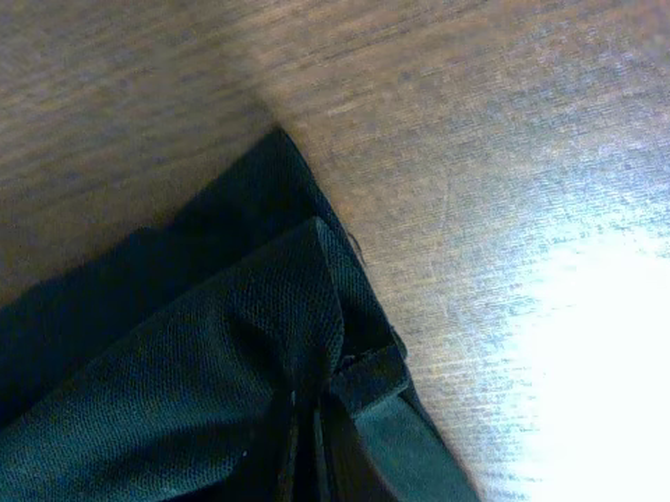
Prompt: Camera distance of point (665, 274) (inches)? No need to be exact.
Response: 6 inches

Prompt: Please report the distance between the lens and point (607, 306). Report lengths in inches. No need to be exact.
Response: 6 inches

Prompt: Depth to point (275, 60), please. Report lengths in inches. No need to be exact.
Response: 5 inches

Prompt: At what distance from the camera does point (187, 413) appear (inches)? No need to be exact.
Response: 6 inches

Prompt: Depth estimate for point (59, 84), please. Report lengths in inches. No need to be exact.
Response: 6 inches

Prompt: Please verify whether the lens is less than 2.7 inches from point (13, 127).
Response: nope

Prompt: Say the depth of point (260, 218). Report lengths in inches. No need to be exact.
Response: 6 inches

